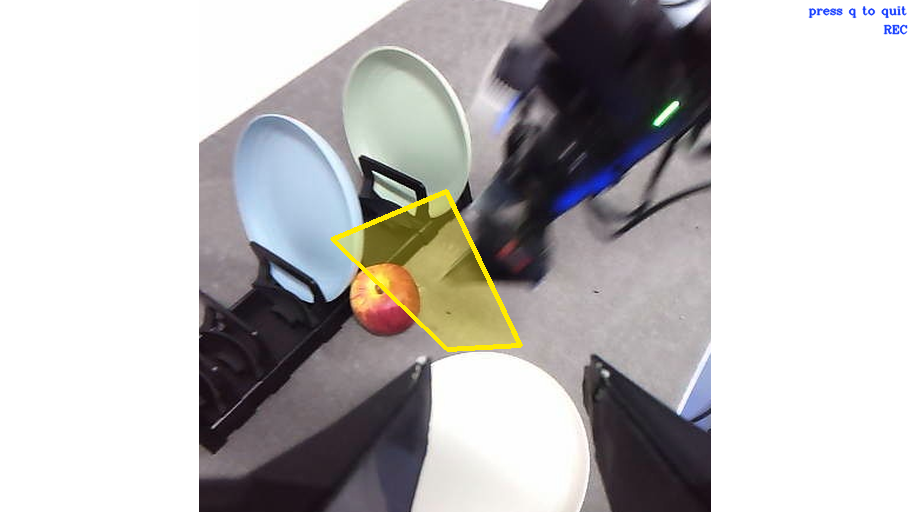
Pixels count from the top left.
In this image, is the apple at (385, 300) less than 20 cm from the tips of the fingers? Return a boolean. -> false
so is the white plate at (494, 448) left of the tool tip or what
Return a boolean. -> true
